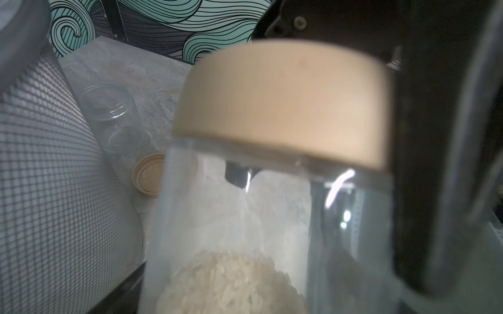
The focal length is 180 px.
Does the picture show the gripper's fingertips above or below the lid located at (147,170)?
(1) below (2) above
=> (1) below
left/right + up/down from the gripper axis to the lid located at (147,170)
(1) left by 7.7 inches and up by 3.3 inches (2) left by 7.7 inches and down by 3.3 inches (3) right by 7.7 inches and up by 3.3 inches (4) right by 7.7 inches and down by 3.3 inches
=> (2) left by 7.7 inches and down by 3.3 inches
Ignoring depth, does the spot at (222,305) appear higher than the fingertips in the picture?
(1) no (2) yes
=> (1) no
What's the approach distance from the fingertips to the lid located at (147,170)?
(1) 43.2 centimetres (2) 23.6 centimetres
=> (2) 23.6 centimetres
